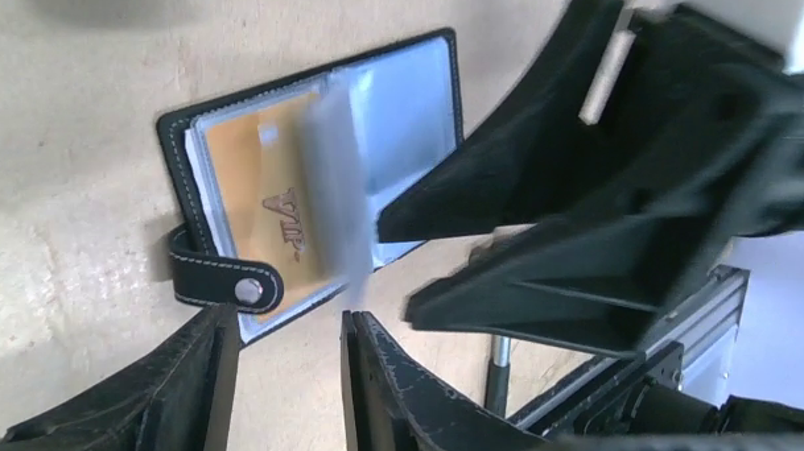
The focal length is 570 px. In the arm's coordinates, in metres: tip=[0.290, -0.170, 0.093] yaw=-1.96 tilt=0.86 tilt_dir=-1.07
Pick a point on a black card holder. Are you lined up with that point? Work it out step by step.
Black card holder: pixel (210, 276)
Spot straight below the gripper: (179, 259)
Offset right in the image ~ 0.008 m
Offset up in the image ~ -0.006 m
Image right, in the arm's axes = (cos(yaw), sin(yaw)) = (cos(-1.96), sin(-1.96)) = (-0.379, -0.925)
Image up, in the arm's axes = (-sin(yaw), cos(yaw)) = (0.925, -0.379)
Move = offset right * image right + offset up * image up = 0.008 * (-0.379, -0.925) + (-0.006) * (0.925, -0.379) = (-0.009, -0.005) m
Goal = tip + move = (0.290, -0.170) + (-0.009, -0.005) = (0.281, -0.175) m
Distance to move = sqrt((-0.009)**2 + (-0.005)**2) = 0.010 m
Lined up (within 0.02 m)? 0.010 < 0.02, so yes
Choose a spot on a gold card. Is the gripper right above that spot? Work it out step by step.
Gold card: pixel (254, 144)
Spot straight below the gripper: (179, 259)
Offset right in the image ~ 0.037 m
Offset up in the image ~ 0.039 m
Image right, in the arm's axes = (cos(yaw), sin(yaw)) = (cos(-1.96), sin(-1.96)) = (-0.379, -0.925)
Image up, in the arm's axes = (-sin(yaw), cos(yaw)) = (0.925, -0.379)
Move = offset right * image right + offset up * image up = 0.037 * (-0.379, -0.925) + 0.039 * (0.925, -0.379) = (0.022, -0.049) m
Goal = tip + move = (0.290, -0.170) + (0.022, -0.049) = (0.312, -0.219) m
Distance to move = sqrt(0.022**2 + (-0.049)**2) = 0.054 m
Lined up (within 0.02 m)? 0.054 >= 0.02, so no
